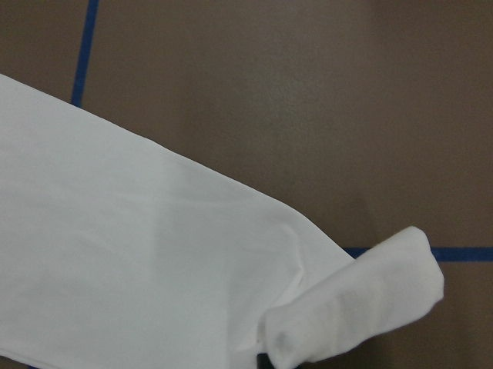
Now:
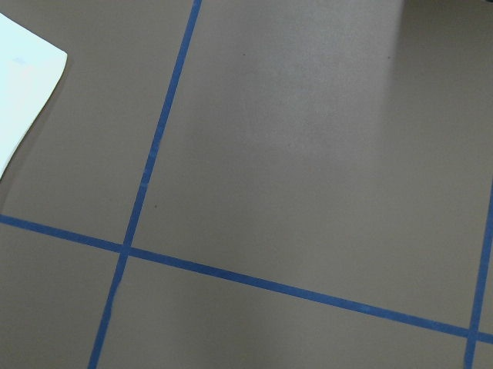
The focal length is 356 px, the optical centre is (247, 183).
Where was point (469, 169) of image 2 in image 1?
out of view
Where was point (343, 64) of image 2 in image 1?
out of view
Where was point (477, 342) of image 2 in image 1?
out of view
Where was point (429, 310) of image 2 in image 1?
out of view
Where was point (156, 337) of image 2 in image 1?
out of view
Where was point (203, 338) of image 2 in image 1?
out of view
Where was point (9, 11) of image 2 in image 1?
out of view
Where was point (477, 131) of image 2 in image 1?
out of view
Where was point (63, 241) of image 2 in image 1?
out of view
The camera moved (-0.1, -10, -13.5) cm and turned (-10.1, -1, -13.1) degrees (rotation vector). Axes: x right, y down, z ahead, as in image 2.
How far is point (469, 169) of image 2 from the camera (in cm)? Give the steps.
In image 1: out of view, so can't triangulate
Depth ≈ 41.4 cm
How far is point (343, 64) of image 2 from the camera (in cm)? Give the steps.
In image 1: out of view, so can't triangulate
Depth ≈ 43.5 cm
